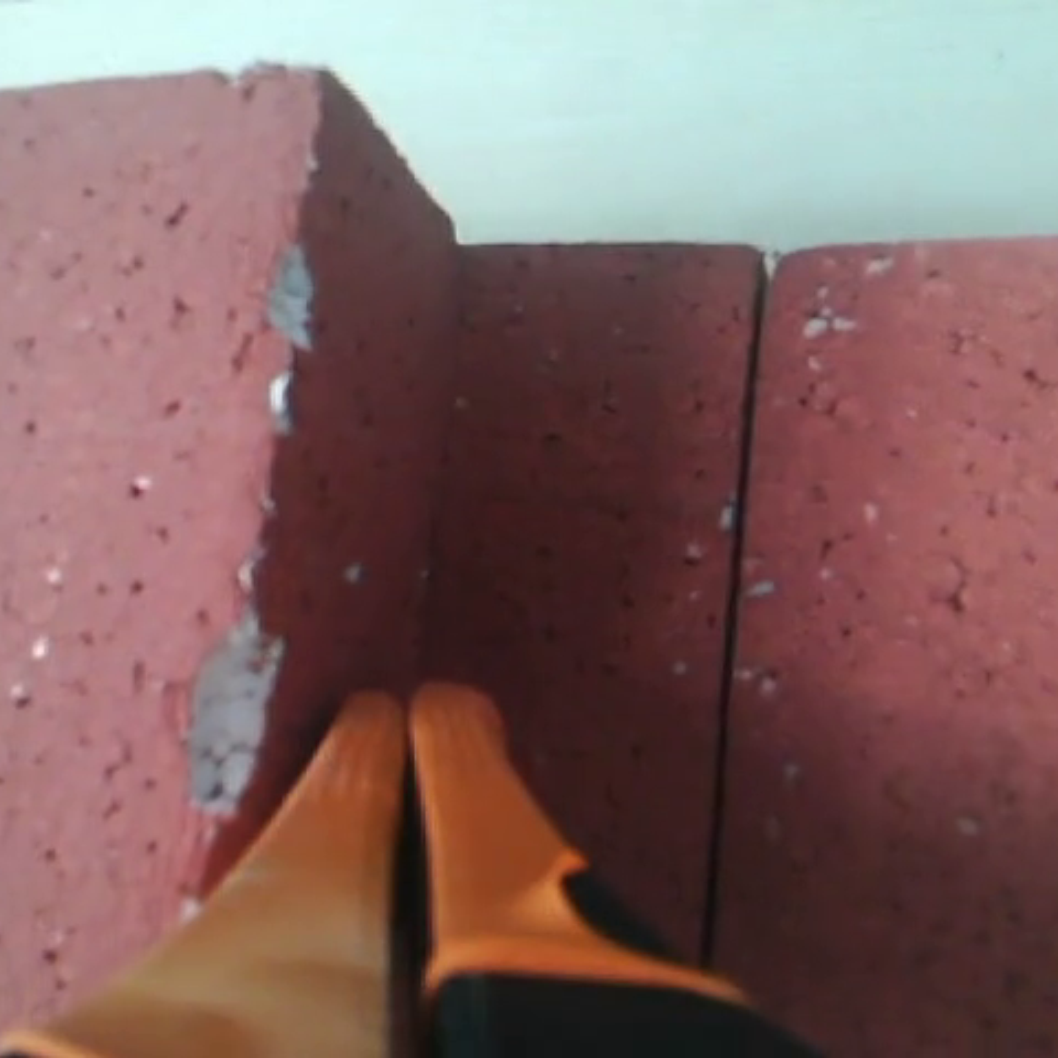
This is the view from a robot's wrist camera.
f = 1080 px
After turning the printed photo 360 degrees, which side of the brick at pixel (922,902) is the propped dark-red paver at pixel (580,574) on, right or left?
left

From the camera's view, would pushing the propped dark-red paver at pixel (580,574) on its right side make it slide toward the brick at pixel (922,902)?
no

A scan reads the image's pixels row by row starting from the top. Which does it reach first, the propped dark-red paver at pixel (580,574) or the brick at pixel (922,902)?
the propped dark-red paver

